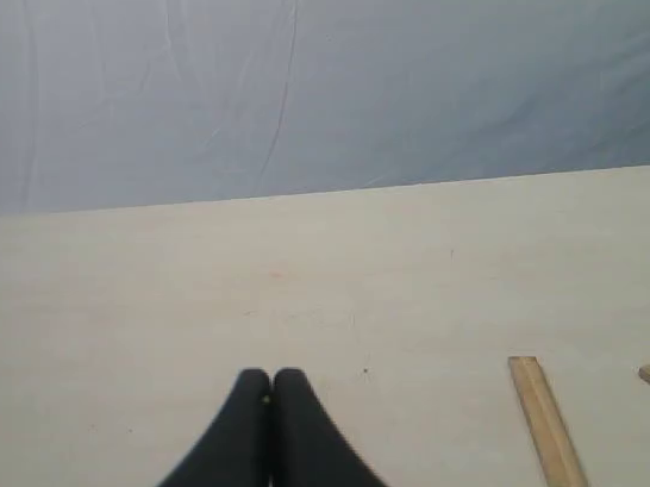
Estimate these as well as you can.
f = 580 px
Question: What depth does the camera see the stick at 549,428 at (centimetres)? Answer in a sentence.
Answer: That's 36 cm.

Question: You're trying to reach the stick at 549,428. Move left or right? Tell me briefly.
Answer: Going by the photo, right.

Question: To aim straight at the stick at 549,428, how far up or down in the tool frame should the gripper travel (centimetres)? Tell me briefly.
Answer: Looks like 15 cm down.

